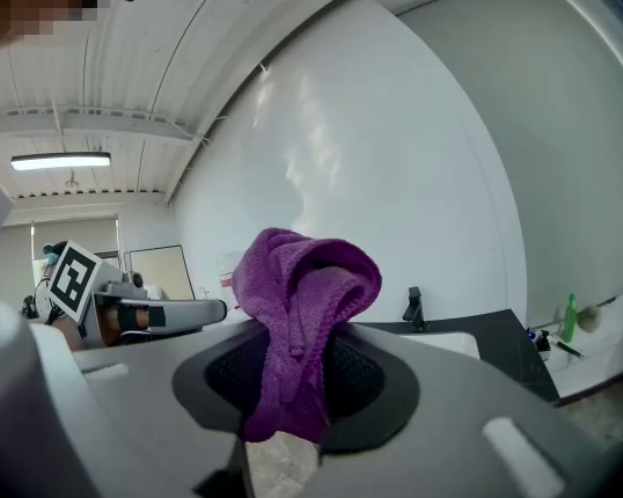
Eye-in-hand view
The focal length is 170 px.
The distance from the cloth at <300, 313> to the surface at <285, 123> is 52.0 inches.
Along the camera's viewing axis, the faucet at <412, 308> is 25.8 inches out.
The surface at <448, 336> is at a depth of 22.9 inches.
